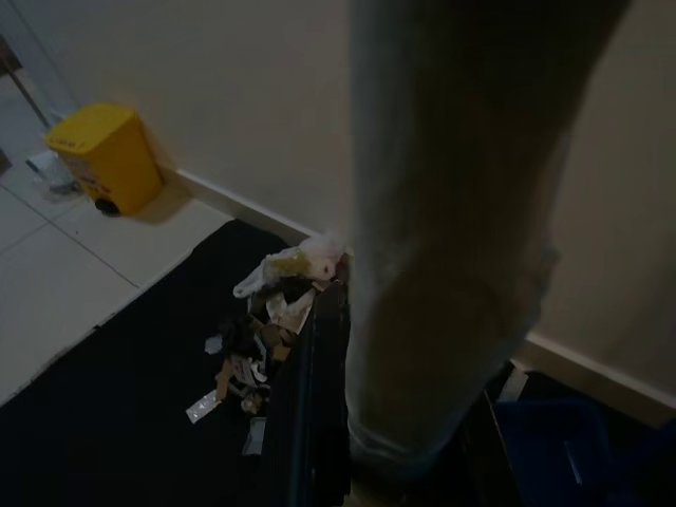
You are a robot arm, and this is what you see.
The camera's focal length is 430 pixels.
Q1. Verify: the pale handle located at (444, 265) has smaller depth from the camera than the spot at (320, 348).
A1. Yes

Q2. Camera distance of the spot at (240, 316)?
A2. About 40.0 inches

Q3. distance the pale handle located at (444, 265) and the spot at (240, 316)
A3. About 39.6 inches

Q4. The spot at (315, 262) — depth?
A4. About 37.3 inches

Q5. Depth of the spot at (454, 217) from the viewer?
A5. About 2.0 inches

Q6. I'd like the distance from the camera to the spot at (400, 176).
A6. About 2.0 inches

Q7. How much distance separates the camera from the spot at (514, 68)?
A7. About 1.7 inches

Q8. Need depth of the spot at (419, 206) from the camera.
A8. About 2.0 inches

